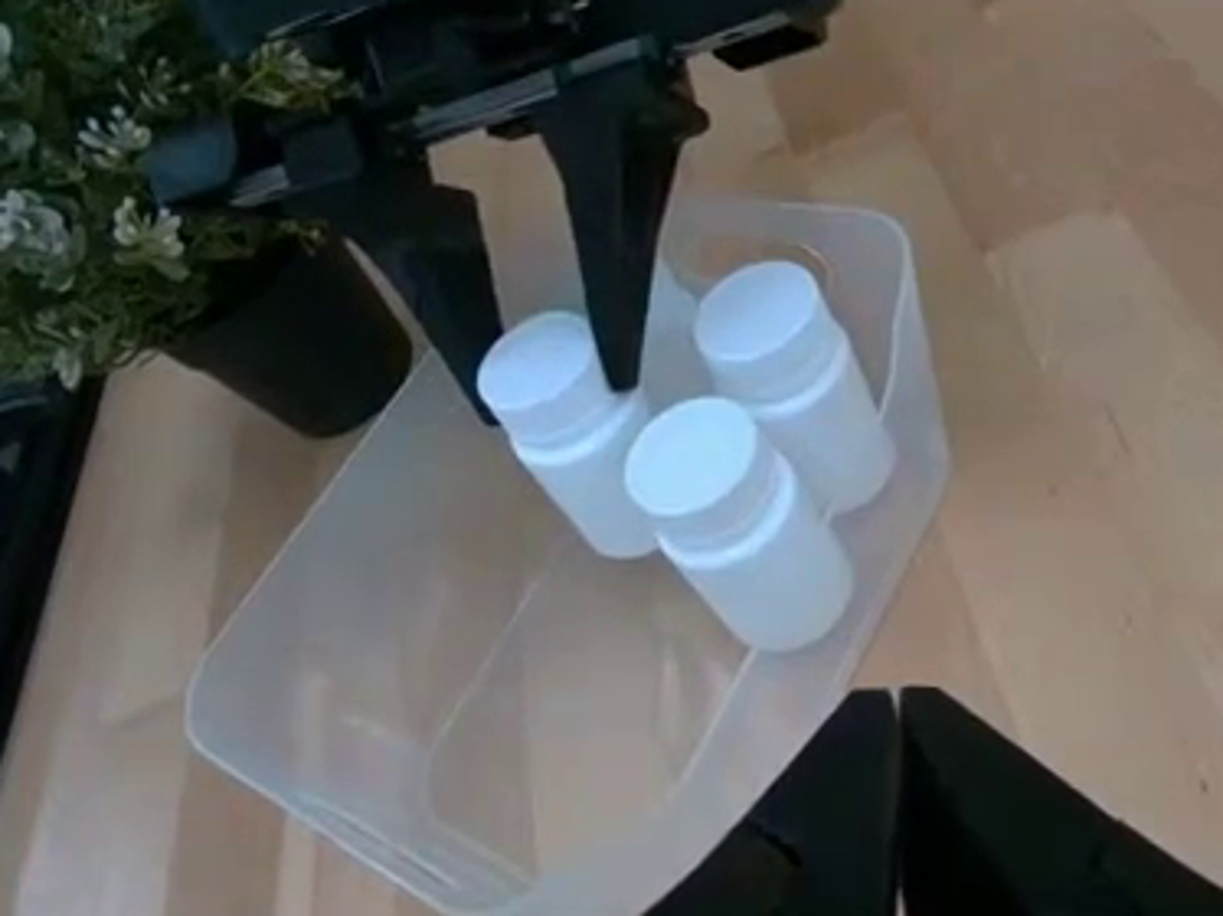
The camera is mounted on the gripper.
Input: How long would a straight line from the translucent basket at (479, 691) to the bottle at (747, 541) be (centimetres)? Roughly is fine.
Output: 13 cm.
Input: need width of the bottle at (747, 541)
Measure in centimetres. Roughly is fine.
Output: 4 cm.
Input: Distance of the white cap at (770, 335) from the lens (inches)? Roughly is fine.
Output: 11 in.
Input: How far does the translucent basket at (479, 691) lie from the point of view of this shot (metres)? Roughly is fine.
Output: 0.34 m.
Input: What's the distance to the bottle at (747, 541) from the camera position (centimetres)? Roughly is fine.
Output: 27 cm.
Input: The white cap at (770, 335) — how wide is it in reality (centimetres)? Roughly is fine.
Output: 3 cm.
